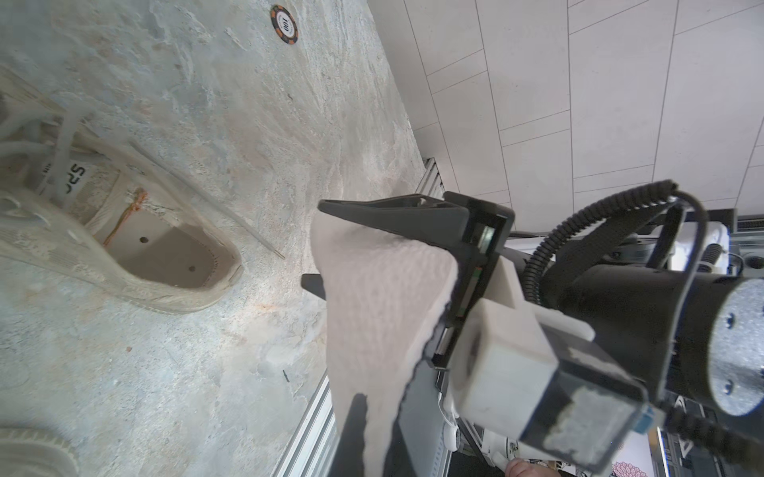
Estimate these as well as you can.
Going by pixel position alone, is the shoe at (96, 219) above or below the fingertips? above
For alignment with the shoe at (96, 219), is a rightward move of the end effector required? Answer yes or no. no
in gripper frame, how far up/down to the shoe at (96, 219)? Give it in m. up by 0.026 metres
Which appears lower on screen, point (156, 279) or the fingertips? the fingertips
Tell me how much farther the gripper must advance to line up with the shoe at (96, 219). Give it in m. around 0.102 metres
